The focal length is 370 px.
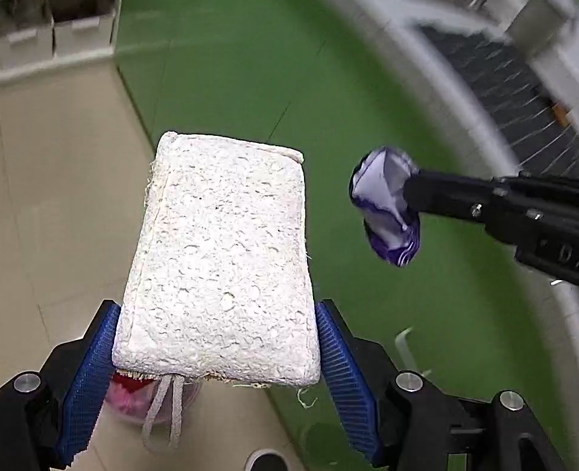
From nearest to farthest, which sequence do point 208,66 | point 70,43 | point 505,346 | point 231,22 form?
point 505,346, point 231,22, point 208,66, point 70,43

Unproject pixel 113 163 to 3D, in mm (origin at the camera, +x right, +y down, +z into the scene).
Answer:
(-525, -218, 1012)

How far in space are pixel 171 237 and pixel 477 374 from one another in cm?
39.1

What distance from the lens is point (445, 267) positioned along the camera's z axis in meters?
0.372

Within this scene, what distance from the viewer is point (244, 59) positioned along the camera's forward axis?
20.98 inches

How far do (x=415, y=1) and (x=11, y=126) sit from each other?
117.6 centimetres

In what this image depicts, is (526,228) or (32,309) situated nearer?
(526,228)

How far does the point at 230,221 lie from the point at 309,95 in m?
0.370

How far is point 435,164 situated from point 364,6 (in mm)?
173

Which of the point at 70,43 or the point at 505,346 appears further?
the point at 70,43

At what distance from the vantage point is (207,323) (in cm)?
10.5

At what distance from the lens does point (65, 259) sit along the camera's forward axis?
2.776 ft

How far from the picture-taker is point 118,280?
35.14 inches

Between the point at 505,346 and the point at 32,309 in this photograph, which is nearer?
the point at 505,346

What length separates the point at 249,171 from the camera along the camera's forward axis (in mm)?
144

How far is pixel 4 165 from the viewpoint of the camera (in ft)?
2.796

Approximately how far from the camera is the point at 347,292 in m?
0.529

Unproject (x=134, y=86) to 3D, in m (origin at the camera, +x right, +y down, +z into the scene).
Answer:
(-0.475, -0.475, 1.028)

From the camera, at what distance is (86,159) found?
0.979 meters

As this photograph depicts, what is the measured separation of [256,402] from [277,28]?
86.0 cm

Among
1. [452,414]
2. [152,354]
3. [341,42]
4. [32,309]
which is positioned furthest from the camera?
[32,309]

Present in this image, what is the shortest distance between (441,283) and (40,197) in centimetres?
101.1

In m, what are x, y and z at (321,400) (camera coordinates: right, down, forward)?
(0.075, 0.327, 0.690)
